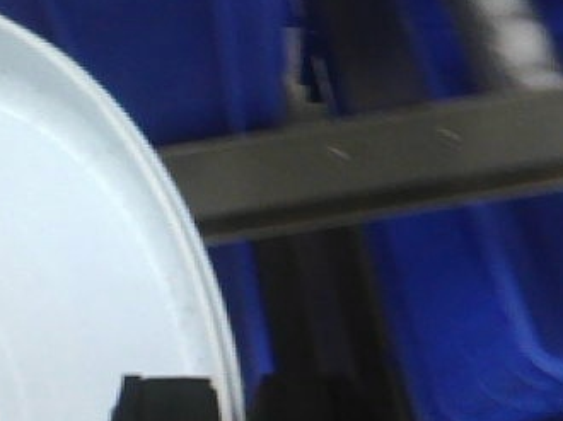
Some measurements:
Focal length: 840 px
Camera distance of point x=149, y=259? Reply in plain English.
Looking through the camera, point x=149, y=259 is about 134 mm away.
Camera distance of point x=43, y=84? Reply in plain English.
Looking through the camera, point x=43, y=84 is about 141 mm away.
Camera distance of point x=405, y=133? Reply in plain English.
Looking through the camera, point x=405, y=133 is about 353 mm away.
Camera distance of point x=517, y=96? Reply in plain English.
Looking through the camera, point x=517, y=96 is about 376 mm away.
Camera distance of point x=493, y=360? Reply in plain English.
Looking through the camera, point x=493, y=360 is about 722 mm away.
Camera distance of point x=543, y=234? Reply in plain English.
Looking through the camera, point x=543, y=234 is about 954 mm away.
